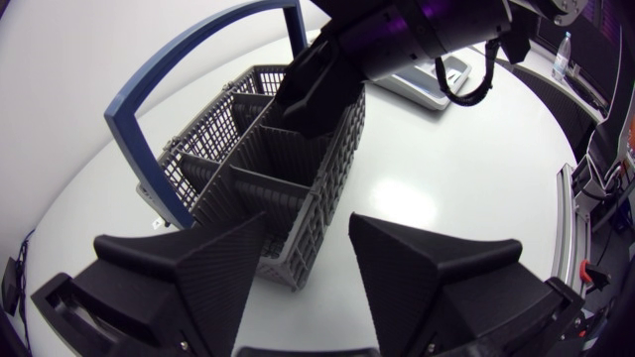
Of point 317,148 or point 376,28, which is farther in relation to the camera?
point 317,148

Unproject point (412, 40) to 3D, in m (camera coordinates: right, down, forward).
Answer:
(0.056, -0.066, 0.099)

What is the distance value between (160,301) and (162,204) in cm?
10.4

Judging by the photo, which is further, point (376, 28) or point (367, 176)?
point (367, 176)

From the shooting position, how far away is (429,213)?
0.790 feet

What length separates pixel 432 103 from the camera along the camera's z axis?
13.28 inches

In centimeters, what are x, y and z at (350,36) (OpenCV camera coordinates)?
(2.6, -7.6, 11.9)

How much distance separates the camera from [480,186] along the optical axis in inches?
9.91

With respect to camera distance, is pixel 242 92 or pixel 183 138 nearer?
pixel 183 138

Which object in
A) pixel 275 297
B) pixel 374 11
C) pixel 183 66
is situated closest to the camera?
pixel 374 11

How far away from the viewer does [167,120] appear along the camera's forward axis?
43.6 centimetres

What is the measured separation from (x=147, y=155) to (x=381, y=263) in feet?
0.388

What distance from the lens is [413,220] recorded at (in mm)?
238

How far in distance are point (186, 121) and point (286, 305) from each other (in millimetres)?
401

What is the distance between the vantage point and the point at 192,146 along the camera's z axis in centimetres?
21.3

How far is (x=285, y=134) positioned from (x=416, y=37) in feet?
0.493

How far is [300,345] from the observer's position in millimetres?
162

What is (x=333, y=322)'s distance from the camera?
176 millimetres

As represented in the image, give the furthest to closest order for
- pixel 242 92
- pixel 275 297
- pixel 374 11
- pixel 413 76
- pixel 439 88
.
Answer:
pixel 413 76
pixel 439 88
pixel 242 92
pixel 275 297
pixel 374 11

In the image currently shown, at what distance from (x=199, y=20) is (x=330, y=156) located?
601mm

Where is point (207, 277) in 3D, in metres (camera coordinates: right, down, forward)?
(-0.028, 0.032, 0.052)

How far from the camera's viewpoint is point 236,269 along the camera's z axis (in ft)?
0.238
